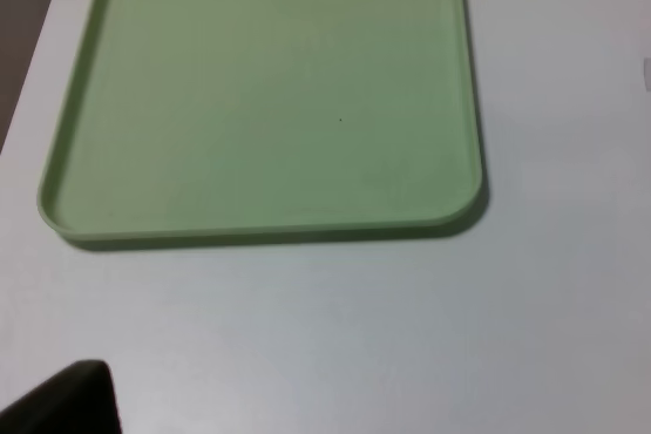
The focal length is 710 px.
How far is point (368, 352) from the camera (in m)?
0.36
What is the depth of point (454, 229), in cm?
39.4
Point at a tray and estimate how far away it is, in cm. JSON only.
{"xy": [266, 90], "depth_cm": 45.5}
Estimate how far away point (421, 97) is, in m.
0.45
